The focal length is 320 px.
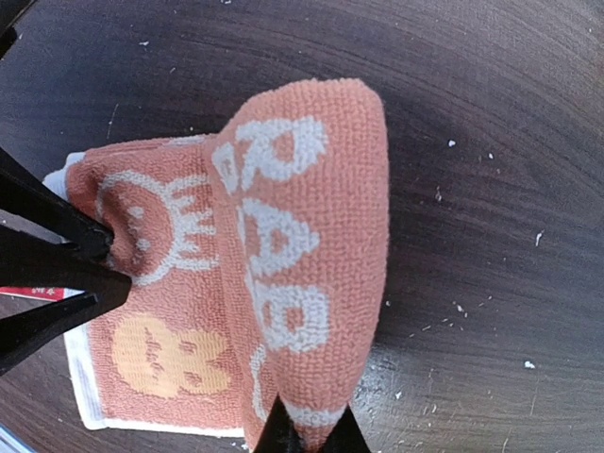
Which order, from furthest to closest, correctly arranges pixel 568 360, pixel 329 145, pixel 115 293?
pixel 568 360
pixel 115 293
pixel 329 145

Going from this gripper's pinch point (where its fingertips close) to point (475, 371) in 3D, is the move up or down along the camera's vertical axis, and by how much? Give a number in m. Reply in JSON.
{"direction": "down", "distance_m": 0.018}

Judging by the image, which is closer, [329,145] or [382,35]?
[329,145]

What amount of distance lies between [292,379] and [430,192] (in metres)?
0.101

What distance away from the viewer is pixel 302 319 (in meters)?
0.064

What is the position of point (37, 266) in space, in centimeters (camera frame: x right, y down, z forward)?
(-7.9, 1.2, 7.0)

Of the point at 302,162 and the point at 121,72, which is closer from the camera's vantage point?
the point at 302,162

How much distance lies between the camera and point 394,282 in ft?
0.435

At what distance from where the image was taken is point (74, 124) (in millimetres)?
133

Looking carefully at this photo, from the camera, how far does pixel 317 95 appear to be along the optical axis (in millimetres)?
64

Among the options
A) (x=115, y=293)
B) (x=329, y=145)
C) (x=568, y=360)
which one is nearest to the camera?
(x=329, y=145)

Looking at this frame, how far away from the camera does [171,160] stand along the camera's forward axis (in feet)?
0.370

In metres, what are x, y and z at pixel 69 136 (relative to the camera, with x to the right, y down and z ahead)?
(-0.126, -0.047, 0.133)

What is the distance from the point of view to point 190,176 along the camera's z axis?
0.371 feet

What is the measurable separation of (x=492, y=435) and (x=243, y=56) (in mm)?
238

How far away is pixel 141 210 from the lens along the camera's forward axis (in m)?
0.115

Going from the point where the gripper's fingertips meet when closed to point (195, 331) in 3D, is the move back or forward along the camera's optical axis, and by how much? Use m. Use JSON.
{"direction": "forward", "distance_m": 0.026}

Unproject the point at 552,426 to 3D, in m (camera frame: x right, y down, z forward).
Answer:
(0.155, 0.127, 0.132)

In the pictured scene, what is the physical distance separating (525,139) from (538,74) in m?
0.044

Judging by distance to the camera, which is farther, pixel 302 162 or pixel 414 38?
pixel 414 38

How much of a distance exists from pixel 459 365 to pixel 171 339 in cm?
13.2

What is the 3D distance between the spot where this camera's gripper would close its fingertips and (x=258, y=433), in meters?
0.034

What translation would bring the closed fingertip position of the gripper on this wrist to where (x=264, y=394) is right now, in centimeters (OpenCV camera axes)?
(-1.6, 0.3, 0.6)

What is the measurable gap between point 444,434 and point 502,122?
0.162 metres

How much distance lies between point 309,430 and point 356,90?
0.252ft

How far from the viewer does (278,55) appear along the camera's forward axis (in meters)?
0.133

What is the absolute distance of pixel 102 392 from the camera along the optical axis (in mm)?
119
